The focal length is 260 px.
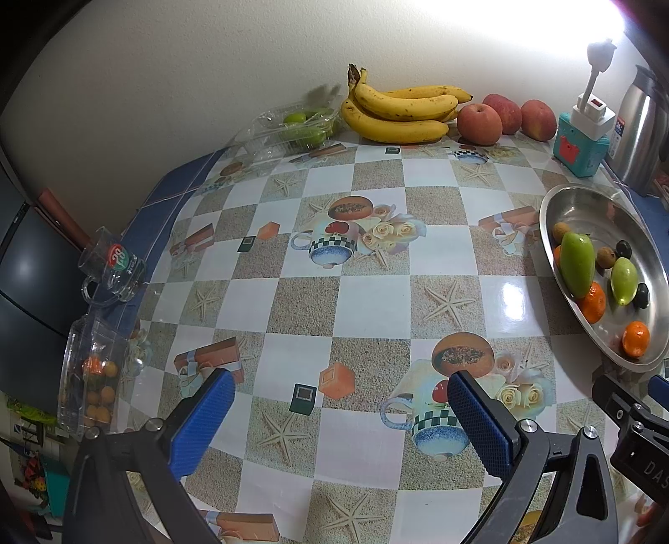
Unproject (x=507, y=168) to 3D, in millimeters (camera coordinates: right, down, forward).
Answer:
(235, -176, 269)

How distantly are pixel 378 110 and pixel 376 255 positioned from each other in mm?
244

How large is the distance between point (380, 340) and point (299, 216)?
0.18 m

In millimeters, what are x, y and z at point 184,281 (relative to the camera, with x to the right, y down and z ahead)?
(-211, -18, 306)

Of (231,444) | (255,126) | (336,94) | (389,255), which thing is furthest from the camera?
(255,126)

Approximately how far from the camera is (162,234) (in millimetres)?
389

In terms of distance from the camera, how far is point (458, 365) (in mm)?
184

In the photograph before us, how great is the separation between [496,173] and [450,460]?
13.13 inches

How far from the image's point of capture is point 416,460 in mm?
156

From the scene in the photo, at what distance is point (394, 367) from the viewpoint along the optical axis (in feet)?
0.65

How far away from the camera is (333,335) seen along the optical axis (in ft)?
0.73

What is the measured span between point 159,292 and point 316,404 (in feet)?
0.94

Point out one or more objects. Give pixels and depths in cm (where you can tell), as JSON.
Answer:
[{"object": "tablecloth", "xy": [512, 293], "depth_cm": 19.8}, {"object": "wall", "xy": [522, 29]}]

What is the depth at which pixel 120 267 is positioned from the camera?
0.29 metres

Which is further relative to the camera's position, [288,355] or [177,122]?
[177,122]

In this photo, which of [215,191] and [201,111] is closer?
[215,191]

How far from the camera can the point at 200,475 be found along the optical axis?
180 mm

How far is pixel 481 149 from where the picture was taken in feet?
0.98
